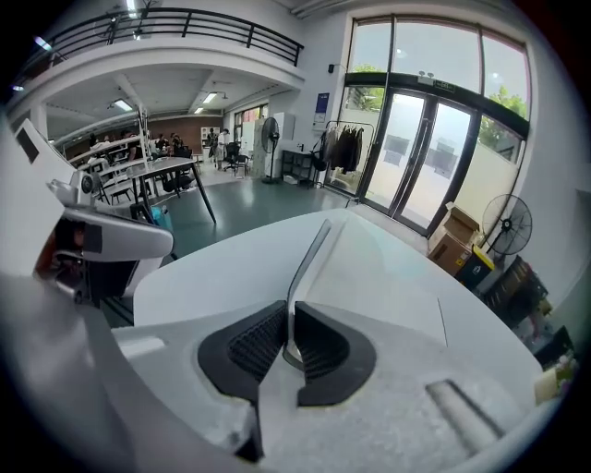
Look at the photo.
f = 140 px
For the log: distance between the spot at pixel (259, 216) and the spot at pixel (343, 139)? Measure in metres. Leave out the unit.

1.99

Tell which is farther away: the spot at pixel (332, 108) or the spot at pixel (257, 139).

spot at pixel (257, 139)

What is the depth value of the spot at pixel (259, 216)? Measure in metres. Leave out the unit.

1.93

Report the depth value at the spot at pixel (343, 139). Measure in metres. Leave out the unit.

2.13

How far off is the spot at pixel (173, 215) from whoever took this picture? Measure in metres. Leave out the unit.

1.68

